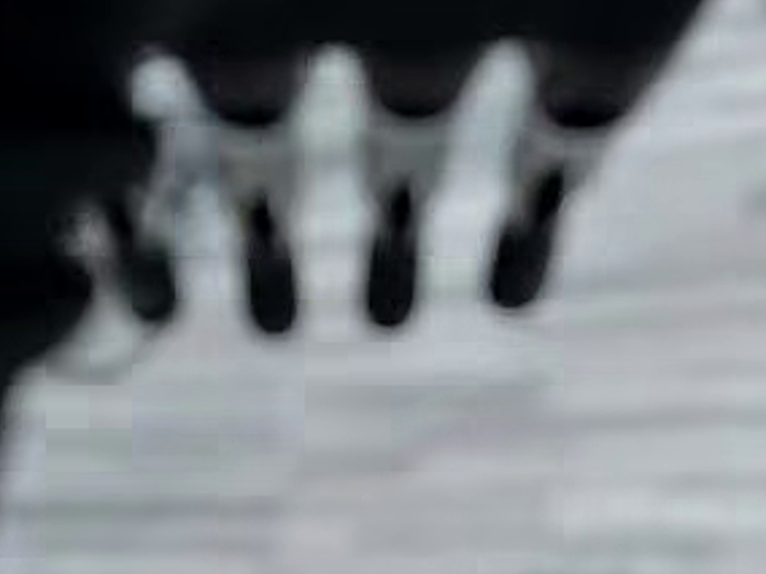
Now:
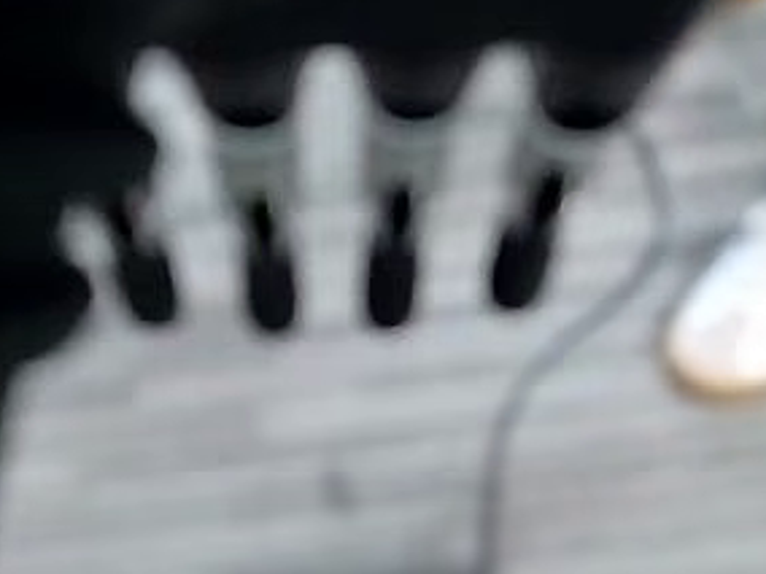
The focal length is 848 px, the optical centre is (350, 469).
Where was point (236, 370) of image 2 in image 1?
[516, 454]
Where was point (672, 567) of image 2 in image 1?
out of view
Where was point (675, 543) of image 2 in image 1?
out of view
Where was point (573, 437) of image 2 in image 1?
out of view
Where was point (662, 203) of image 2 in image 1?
out of view
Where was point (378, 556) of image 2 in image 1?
out of view
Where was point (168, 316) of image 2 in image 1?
on the gripper
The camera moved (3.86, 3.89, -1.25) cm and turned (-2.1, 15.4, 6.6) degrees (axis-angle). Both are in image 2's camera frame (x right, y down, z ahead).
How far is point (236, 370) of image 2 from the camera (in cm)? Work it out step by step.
Same point in image 1: (516, 454)
Lens distortion: small
With the camera's turn undone = (516, 454) rotated by (2.1, -15.4, -6.6) degrees = (282, 418)
Parallax in y = 418 - 370 = 48 px
Pixels from centre = 418 - 469 = -51 px
Depth = (focal length · move down - pixels from centre · move ahead) / parallax = (848 · 3.89 - (-51) · (-1.25)) / 48 = (3298.72 - 63.75) / 48 = 3234.97 / 48 = 67.4 cm
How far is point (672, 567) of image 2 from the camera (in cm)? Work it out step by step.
Same point in image 1: out of view, so can't triangulate
Depth by eye ≈ 59.7 cm
